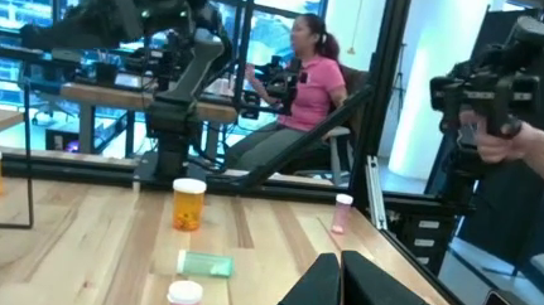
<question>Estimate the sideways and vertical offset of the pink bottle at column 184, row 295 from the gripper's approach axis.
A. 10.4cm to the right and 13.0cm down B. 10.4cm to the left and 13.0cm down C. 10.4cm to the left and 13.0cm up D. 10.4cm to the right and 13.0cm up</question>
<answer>B</answer>
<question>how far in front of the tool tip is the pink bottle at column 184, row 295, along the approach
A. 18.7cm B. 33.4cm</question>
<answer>A</answer>
